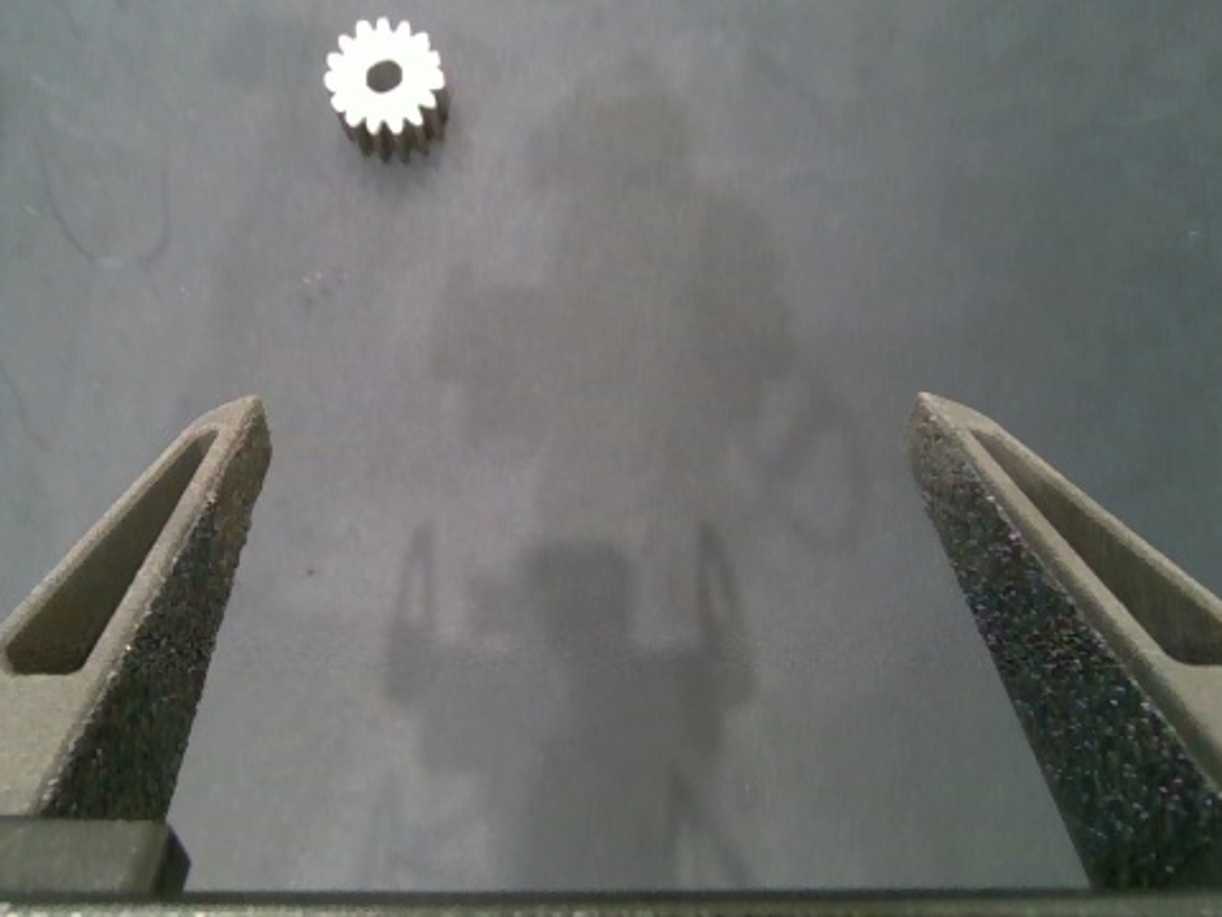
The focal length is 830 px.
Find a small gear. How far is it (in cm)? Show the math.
Pixel: (383, 80)
Edges: (327, 89), (444, 89)
Size in pixels = 444 - 327 = 117 px
True size ≈ 4.3 cm
Distance from the camera = focal length × true size / size in pixels = 830 × 4.3 / 117 = 30.5 cm
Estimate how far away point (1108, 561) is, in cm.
9.4
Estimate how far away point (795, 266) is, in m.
0.313
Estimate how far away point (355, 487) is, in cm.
31.1
